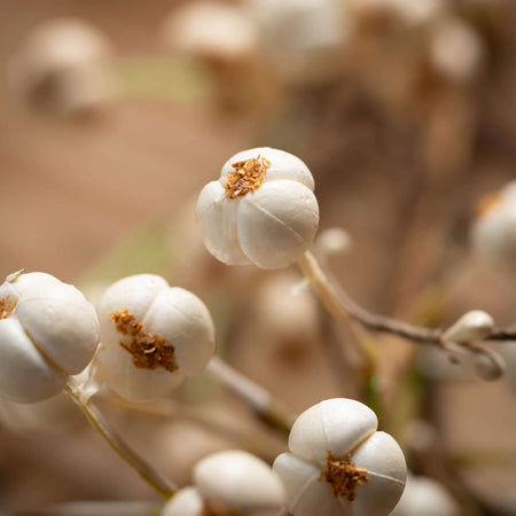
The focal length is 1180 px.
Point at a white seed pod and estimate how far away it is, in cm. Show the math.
Location: (151, 336)
Edges: (133, 399), (165, 280)
Apparent span = √((165 − 133)² + (399 − 280)²) = 123 px
Physical span ≈ 1.2 cm
Distance = focal length × physical span / apparent span = 1180 × 1.2 / 123 = 11.5 cm
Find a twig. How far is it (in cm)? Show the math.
Location: (122, 446)
Edges: (65, 387), (170, 495)
Apparent span = √((170 − 65)² + (495 − 387)²) = 151 px
Physical span ≈ 1.4 cm
Distance = focal length × physical span / apparent span = 1180 × 1.4 / 151 = 10.9 cm
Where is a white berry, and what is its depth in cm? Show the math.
Location: (259, 210)
Edges: (215, 256), (304, 164)
Apparent span = √((304 − 215)² + (256 − 164)²) = 128 px
Physical span ≈ 1.2 cm
Distance = focal length × physical span / apparent span = 1180 × 1.2 / 128 = 11.1 cm
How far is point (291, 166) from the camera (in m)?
0.110
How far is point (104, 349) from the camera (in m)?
0.112
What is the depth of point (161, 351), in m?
0.111
